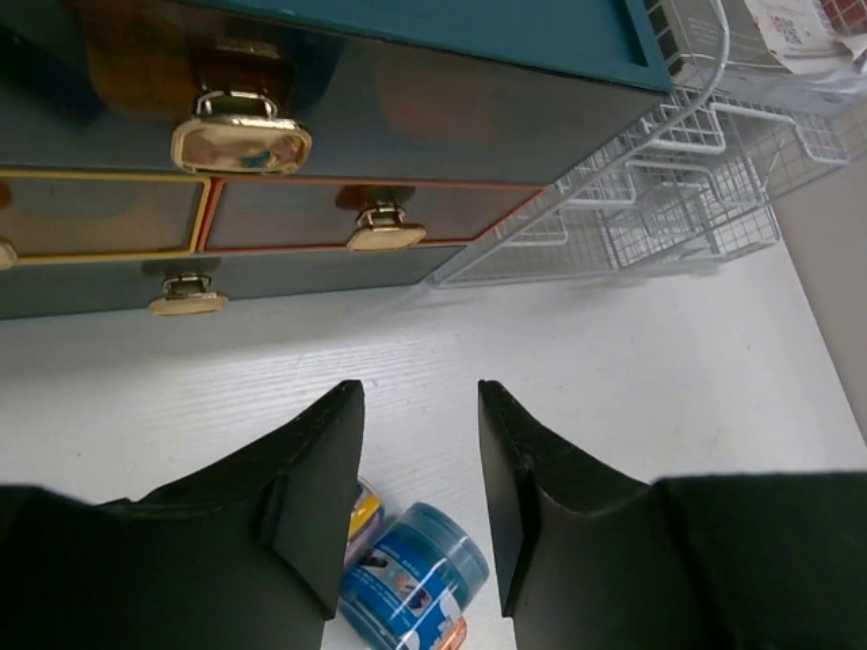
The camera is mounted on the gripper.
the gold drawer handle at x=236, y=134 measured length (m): 0.04
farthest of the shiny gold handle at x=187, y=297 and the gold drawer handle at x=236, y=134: shiny gold handle
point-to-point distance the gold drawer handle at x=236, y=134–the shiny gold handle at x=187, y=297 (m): 0.15
